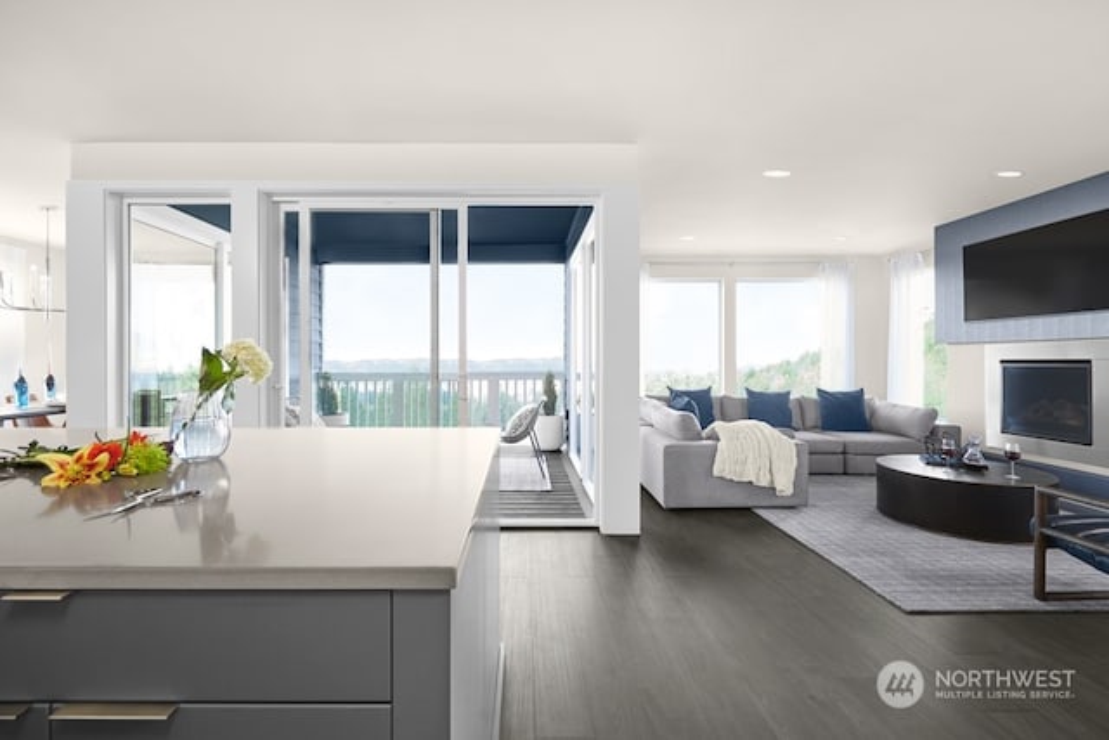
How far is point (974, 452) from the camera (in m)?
4.875
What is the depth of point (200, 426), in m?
1.846
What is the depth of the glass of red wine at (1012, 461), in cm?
444.5
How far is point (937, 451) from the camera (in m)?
5.016
